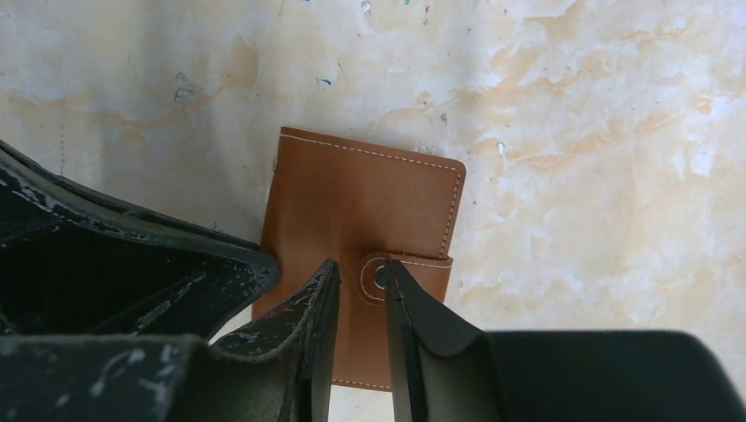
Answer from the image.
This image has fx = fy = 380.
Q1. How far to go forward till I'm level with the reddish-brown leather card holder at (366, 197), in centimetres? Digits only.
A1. 3.1

